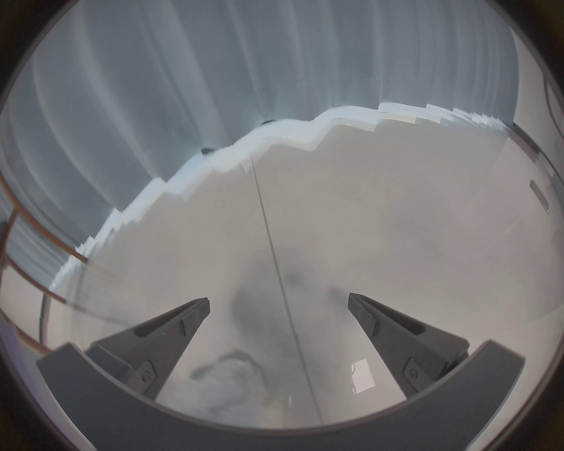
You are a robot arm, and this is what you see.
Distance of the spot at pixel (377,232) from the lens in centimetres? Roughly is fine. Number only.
15

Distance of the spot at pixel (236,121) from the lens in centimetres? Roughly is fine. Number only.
27

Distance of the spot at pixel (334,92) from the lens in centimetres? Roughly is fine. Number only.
30

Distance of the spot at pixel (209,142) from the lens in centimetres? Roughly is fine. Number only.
32

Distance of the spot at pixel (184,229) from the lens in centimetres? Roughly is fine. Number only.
22

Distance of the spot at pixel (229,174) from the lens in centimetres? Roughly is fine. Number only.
28

